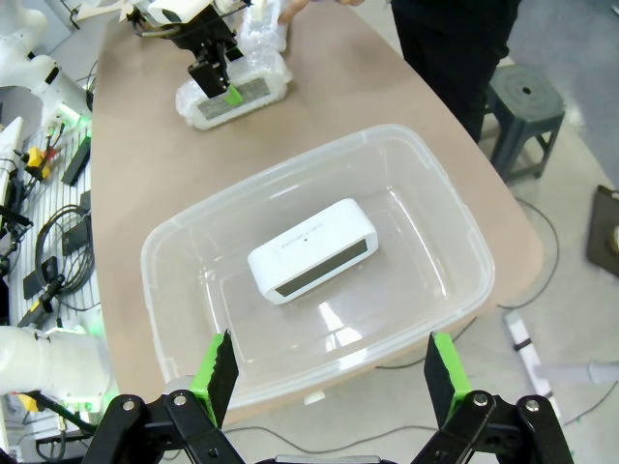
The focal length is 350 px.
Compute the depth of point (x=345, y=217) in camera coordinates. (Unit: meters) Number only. 0.358
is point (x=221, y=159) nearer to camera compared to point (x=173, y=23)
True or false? false
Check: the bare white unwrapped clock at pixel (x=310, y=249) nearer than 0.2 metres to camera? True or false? false
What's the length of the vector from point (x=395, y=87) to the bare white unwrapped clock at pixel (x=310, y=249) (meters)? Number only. 0.309
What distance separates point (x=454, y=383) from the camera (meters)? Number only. 0.098
